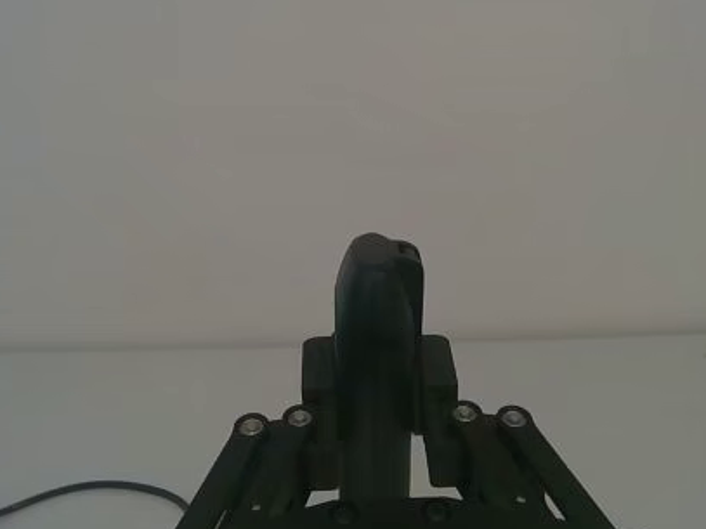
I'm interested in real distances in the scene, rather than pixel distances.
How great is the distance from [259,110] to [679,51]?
334 mm

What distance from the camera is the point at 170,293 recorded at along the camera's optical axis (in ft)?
2.080

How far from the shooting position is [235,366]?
576mm

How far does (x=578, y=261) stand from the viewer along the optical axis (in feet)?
1.960

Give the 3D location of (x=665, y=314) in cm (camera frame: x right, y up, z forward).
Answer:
(28.4, -4.5, 62.4)

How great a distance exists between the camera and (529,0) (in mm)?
497

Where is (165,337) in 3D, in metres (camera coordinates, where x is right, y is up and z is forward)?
(-0.177, -0.068, 0.649)

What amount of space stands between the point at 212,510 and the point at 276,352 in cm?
45.9

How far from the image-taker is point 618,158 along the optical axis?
554mm

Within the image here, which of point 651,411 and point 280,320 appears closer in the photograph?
point 651,411

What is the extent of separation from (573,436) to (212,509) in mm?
387

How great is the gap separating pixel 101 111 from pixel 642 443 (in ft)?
1.569

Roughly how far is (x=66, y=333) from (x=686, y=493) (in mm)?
535

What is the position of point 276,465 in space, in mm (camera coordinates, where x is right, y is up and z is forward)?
(-16, -41, 143)

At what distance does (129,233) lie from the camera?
60.5 centimetres

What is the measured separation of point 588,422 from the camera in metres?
0.479

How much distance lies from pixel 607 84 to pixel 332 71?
0.217 meters

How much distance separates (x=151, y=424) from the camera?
1.678 ft

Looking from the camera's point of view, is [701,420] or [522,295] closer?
[701,420]

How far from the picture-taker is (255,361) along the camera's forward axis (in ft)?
1.896
